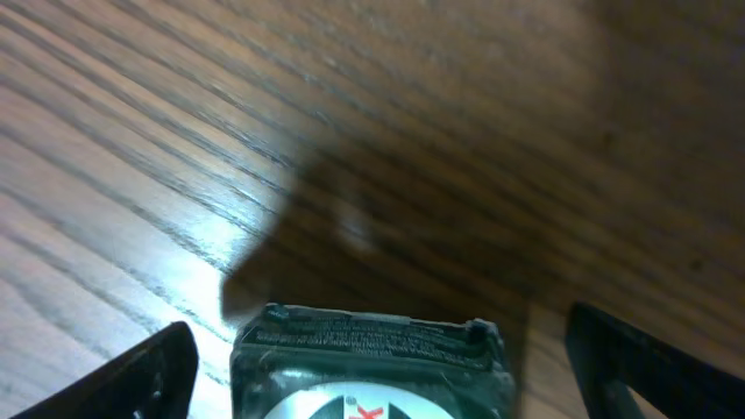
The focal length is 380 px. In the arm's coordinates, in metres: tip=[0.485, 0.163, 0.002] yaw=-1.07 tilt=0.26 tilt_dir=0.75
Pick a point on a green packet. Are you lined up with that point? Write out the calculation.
Green packet: at (330, 364)
Going straight down, the gripper lands at: (368, 346)
Gap right in the picture ≈ -0.008 m
Gap up in the picture ≈ 0.004 m
Picture right, in the arm's axes = (cos(yaw), sin(yaw)) = (cos(-1.07), sin(-1.07)) = (0.480, -0.877)
Picture up, in the arm's axes = (-sin(yaw), cos(yaw)) = (0.877, 0.480)
Move = gap right × picture right + gap up × picture up = -0.008 × (0.480, -0.877) + 0.004 × (0.877, 0.480) = (0.000, 0.009) m
Target = tip + move = (0.485, 0.163) + (0.000, 0.009) = (0.485, 0.172) m
Length of the move = √(0.000² + 0.009²) = 0.009 m
Lined up (within 0.02 m)? 0.009 < 0.02, so yes
